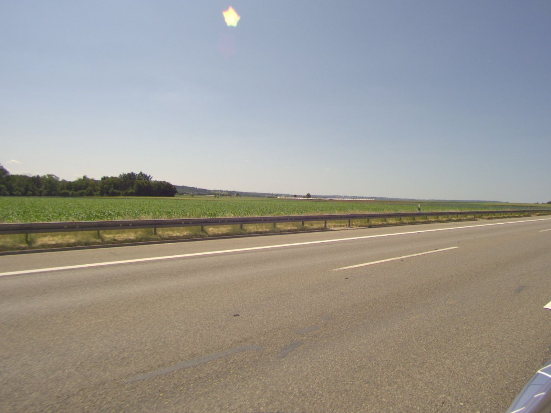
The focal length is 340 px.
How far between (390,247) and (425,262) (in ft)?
9.01

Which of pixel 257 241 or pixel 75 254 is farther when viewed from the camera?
pixel 257 241

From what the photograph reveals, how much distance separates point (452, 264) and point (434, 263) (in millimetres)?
401

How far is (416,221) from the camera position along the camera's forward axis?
80.8 ft

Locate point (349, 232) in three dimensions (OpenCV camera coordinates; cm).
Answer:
(363, 123, 1691)

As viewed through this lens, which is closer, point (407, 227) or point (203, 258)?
point (203, 258)

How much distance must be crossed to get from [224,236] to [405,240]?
7.26 meters

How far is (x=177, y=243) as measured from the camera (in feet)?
40.3

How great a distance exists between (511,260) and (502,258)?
0.22 m

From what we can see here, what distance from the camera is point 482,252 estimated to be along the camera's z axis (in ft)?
34.5

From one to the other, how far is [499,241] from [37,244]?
16.4m

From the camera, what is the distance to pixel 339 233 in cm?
1615

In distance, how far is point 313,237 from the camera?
14437 mm

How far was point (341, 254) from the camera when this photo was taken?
9888 millimetres

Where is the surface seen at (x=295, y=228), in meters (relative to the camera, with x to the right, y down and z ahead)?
(0.99, 1.03, 17.04)

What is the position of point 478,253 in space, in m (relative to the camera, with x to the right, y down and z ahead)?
(5.98, 1.34, 10.11)

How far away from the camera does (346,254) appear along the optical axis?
9680 millimetres

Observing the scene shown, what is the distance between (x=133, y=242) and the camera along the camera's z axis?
38.5 feet

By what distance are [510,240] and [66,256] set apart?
15604 mm

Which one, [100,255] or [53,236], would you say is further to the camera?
[53,236]

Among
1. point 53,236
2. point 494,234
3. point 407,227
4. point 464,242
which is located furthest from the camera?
point 407,227

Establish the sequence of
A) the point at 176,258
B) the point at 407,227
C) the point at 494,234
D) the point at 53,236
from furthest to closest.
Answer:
the point at 407,227 → the point at 494,234 → the point at 53,236 → the point at 176,258

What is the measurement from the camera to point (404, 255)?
9.68m
